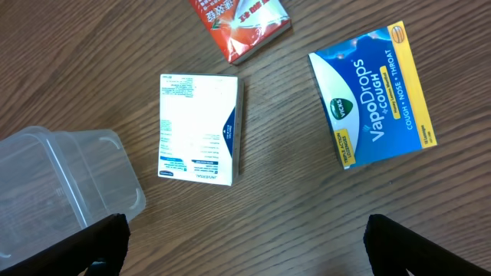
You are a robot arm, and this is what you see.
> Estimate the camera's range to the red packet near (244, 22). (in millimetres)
I'd estimate 232 millimetres.
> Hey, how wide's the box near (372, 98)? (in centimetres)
I'd put it at 8.1 centimetres.
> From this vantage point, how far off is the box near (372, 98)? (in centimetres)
21.8 centimetres or so.
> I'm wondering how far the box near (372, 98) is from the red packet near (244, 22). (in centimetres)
Around 13.5 centimetres, point to point.
